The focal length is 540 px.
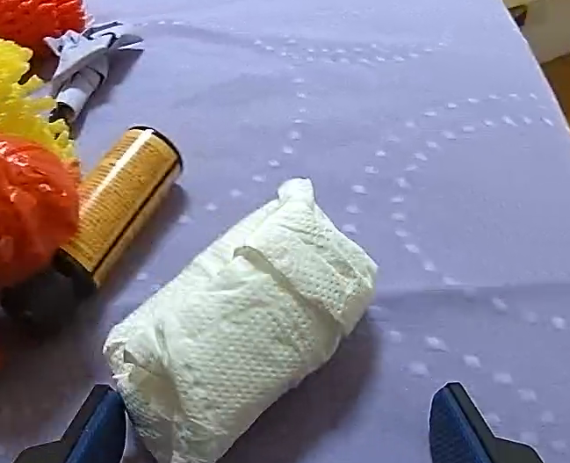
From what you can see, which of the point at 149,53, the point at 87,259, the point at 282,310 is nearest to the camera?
the point at 282,310

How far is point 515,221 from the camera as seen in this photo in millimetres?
155

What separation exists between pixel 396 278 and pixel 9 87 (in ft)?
0.445

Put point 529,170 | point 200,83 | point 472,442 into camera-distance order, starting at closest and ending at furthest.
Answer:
1. point 472,442
2. point 529,170
3. point 200,83

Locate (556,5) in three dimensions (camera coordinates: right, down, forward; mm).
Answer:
(646, -546, 1101)

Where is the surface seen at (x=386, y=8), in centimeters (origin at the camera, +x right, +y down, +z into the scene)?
(5.0, -11.1, 24.9)

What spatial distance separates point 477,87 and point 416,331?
114 millimetres

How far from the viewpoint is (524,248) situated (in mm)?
147

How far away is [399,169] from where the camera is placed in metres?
0.173

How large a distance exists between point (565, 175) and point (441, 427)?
0.343ft

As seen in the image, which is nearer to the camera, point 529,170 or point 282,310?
point 282,310

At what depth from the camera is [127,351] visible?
110 mm

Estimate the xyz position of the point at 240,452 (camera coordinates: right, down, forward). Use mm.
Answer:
(-10, 51, 118)

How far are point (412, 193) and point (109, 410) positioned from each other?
11.0 centimetres

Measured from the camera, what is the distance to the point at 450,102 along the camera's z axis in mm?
195

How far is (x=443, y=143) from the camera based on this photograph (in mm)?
180

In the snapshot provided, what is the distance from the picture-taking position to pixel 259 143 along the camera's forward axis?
0.190m

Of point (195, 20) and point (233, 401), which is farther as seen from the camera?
point (195, 20)

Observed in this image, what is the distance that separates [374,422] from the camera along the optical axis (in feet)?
0.393

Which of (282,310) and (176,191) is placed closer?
(282,310)

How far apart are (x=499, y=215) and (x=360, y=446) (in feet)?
0.272

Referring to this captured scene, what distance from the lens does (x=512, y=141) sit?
17.8 centimetres

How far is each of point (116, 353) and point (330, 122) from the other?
0.117 meters
